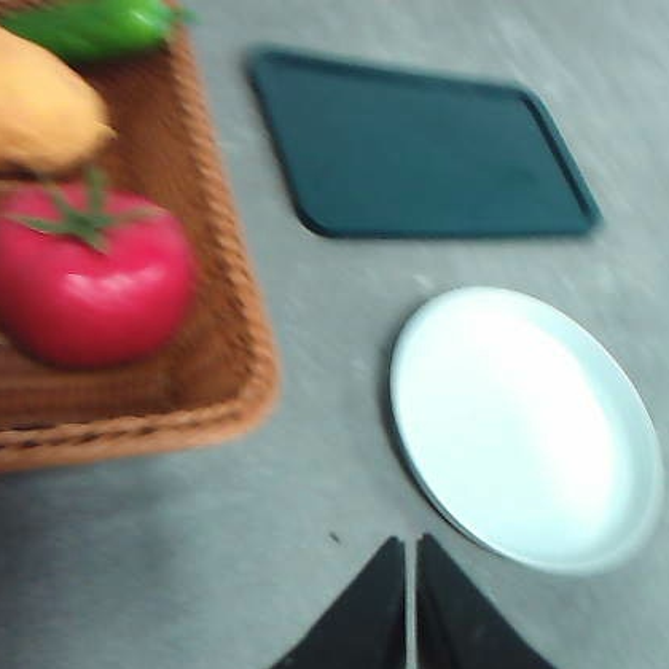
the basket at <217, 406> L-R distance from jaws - Left 81 mm
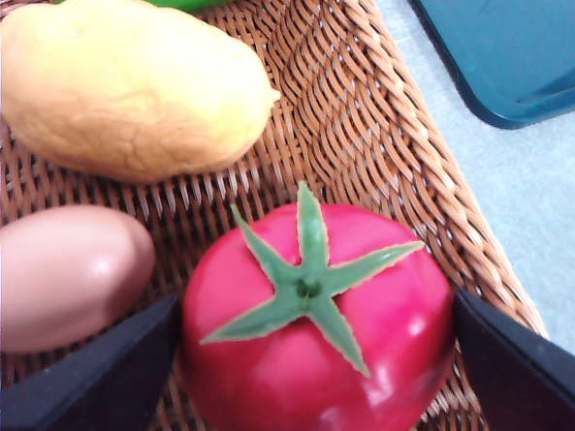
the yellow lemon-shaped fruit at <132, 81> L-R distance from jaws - Left 60 mm
